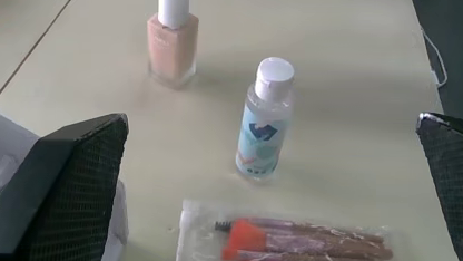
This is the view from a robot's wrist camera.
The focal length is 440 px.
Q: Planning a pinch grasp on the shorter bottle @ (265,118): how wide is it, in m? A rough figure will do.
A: roughly 0.03 meters
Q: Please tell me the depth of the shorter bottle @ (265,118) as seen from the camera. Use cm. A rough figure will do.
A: roughly 29 centimeters
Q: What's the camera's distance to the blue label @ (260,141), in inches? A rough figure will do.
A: roughly 12 inches
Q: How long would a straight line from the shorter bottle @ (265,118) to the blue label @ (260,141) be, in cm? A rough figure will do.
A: roughly 2 centimeters
